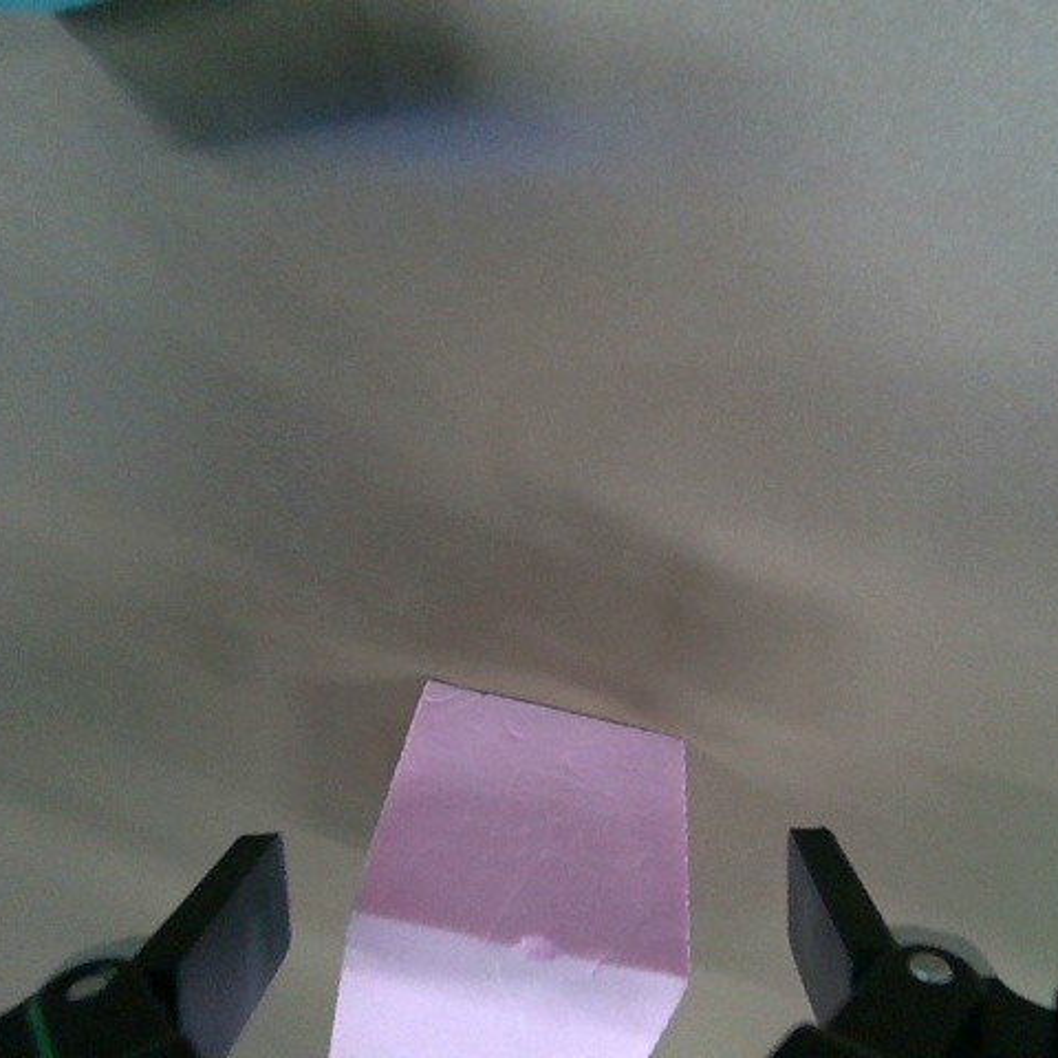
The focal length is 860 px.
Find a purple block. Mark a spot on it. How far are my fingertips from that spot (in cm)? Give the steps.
Where the fingertips would meet: at (540, 843), depth: about 16.4 cm
Purple block: at (519, 924), depth: about 14.8 cm
Ahead = object depth - fingertip depth = 14.8 - 16.4 = -1.6 cm
Right of the fingertips: about -0.3 cm
Down from the fingertips: about 0.8 cm
Distance = sqrt(ahead^2 + right^2 + down^2) = sqrt((-1.6)^2 + (-0.3)^2 + 0.8^2) = 1.8 cm
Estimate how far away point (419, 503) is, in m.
0.181
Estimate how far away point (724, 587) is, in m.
0.175
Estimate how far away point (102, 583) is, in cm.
21.5
